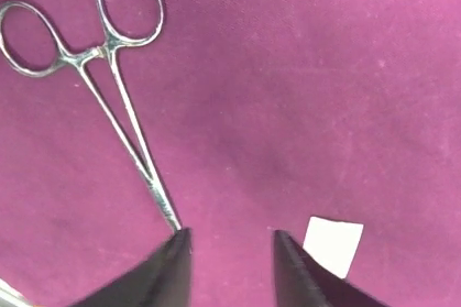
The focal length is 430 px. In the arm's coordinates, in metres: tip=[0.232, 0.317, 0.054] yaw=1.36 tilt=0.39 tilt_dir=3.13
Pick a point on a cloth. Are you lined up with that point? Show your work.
Cloth: at (370, 72)
Where the gripper would land: (240, 183)
Error right in the image ≈ 0.048 m
Error up in the image ≈ 0.050 m
Image right, in the arm's axes = (cos(yaw), sin(yaw)) = (cos(1.36), sin(1.36)) = (0.209, 0.978)
Image up, in the arm's axes = (-sin(yaw), cos(yaw)) = (-0.978, 0.209)
Move = error right · image right + error up · image up = 0.048 · (0.209, 0.978) + 0.050 · (-0.978, 0.209) = (-0.039, 0.057) m
Goal = tip + move = (0.232, 0.317) + (-0.039, 0.057) = (0.193, 0.374) m
Distance to move = √((-0.039)² + 0.057²) = 0.069 m
Lined up (within 0.02 m)? 0.069 ≥ 0.02, so no
